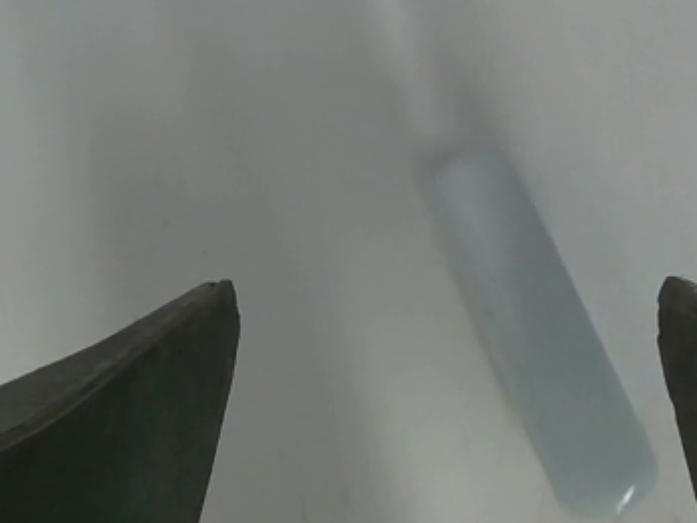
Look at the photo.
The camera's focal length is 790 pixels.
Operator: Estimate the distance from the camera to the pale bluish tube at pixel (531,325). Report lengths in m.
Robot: 0.237 m.
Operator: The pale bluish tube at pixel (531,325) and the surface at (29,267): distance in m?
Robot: 0.165 m.
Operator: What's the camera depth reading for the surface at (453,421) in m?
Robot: 0.242 m.
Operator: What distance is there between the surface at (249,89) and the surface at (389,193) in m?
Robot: 0.057 m.
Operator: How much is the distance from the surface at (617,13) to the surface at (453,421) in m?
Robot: 0.136 m.
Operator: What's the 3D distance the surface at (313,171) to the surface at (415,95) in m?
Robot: 0.040 m.
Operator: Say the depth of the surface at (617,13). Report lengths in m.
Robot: 0.230 m.
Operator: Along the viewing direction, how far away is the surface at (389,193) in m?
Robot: 0.246 m.
